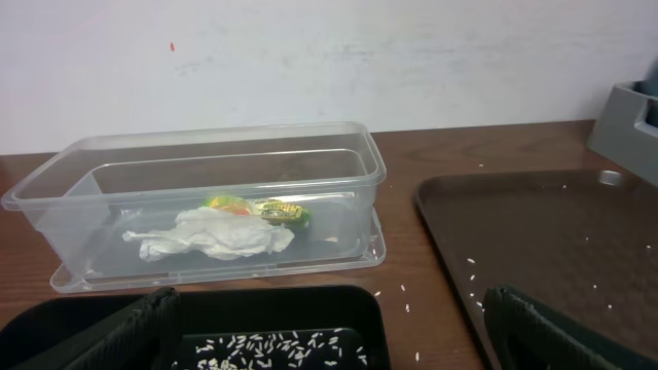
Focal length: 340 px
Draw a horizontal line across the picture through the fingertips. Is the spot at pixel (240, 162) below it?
No.
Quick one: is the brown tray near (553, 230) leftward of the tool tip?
no
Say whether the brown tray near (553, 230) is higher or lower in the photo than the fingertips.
The brown tray near (553, 230) is higher in the photo.
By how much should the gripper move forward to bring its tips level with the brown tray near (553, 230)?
Roughly 234mm ahead of the tips.
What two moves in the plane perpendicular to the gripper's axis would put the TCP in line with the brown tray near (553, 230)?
You'd move 244mm right and 131mm down.
